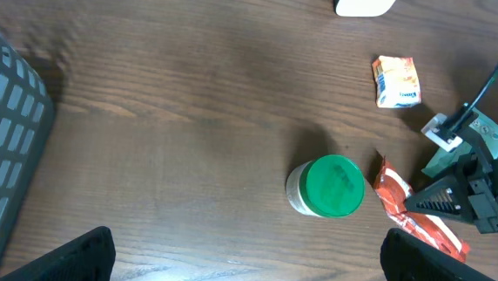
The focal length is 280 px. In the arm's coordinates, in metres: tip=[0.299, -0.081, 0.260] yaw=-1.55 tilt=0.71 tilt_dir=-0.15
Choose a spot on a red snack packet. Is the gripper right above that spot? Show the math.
Red snack packet: at (424, 226)
Where the gripper would land: (213, 220)
Error right in the image ≈ 0.282 m
Error up in the image ≈ -0.008 m
Image right, in the arm's axes = (cos(yaw), sin(yaw)) = (cos(-1.55), sin(-1.55)) = (0.021, -1.000)
Image up, in the arm's axes = (-sin(yaw), cos(yaw)) = (1.000, 0.021)
Move = error right · image right + error up · image up = 0.282 · (0.021, -1.000) + (-0.008) · (1.000, 0.021) = (-0.002, -0.282) m
Goal = tip + move = (0.299, -0.081) + (-0.002, -0.282) = (0.297, -0.363) m
Length of the move = √((-0.002)² + (-0.282)²) = 0.282 m
Lined up (within 0.02 m)? 0.282 ≥ 0.02, so no
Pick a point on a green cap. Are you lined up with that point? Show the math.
Green cap: at (332, 178)
Where the gripper would land: (213, 220)
Error right in the image ≈ 0.116 m
Error up in the image ≈ 0.045 m
Image right, in the arm's axes = (cos(yaw), sin(yaw)) = (cos(-1.55), sin(-1.55)) = (0.021, -1.000)
Image up, in the arm's axes = (-sin(yaw), cos(yaw)) = (1.000, 0.021)
Move = error right · image right + error up · image up = 0.116 · (0.021, -1.000) + 0.045 · (1.000, 0.021) = (0.047, -0.115) m
Goal = tip + move = (0.299, -0.081) + (0.047, -0.115) = (0.346, -0.196) m
Length of the move = √(0.047² + (-0.115)²) = 0.124 m
Lined up (within 0.02 m)? 0.124 ≥ 0.02, so no
